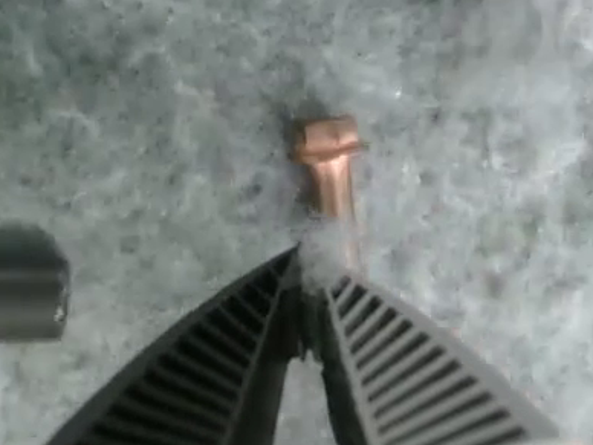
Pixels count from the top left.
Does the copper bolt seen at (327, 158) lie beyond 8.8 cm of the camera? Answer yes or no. yes
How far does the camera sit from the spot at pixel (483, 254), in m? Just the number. 0.19
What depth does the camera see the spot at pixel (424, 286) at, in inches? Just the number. 7
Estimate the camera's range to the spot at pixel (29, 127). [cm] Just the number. 16
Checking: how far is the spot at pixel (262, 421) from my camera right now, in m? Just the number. 0.11
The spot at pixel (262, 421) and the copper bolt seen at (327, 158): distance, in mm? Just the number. 78
